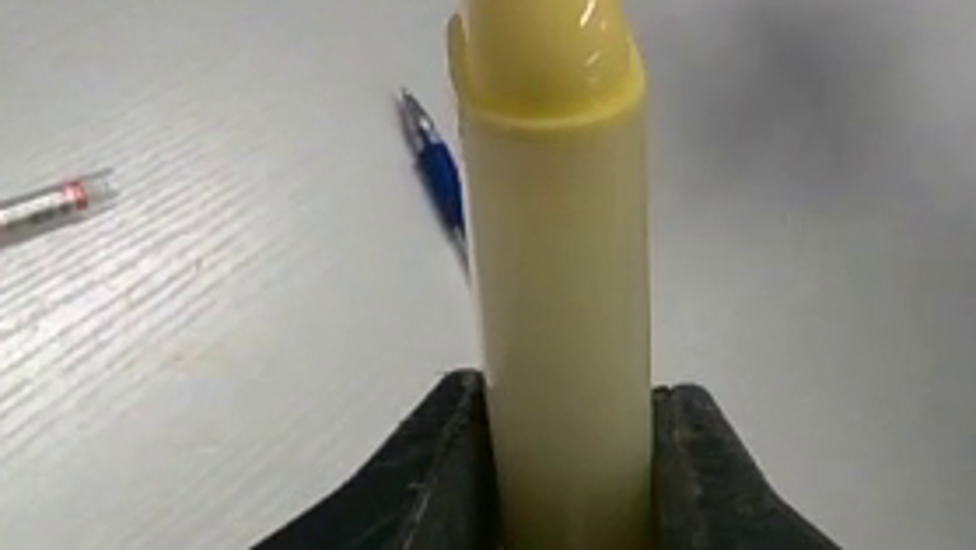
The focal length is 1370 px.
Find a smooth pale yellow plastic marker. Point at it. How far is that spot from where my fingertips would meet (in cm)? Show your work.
Where the fingertips would meet: pixel (578, 407), depth ≈ 14.9 cm
Smooth pale yellow plastic marker: pixel (547, 71), depth ≈ 10.1 cm
Forward = object depth - fingertip depth = 10.1 - 14.9 = -4.8 cm
Right of the fingertips ≈ 0.0 cm
Down from the fingertips ≈ -3.0 cm
Distance = sqrt(forward^2 + right^2 + down^2) = sqrt((-4.8)^2 + 0.0^2 + (-3.0)^2) = 5.7 cm
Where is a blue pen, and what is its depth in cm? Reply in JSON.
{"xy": [432, 159], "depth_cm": 45.7}
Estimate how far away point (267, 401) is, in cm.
39.7
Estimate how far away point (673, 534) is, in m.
0.098
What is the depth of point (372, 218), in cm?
44.2
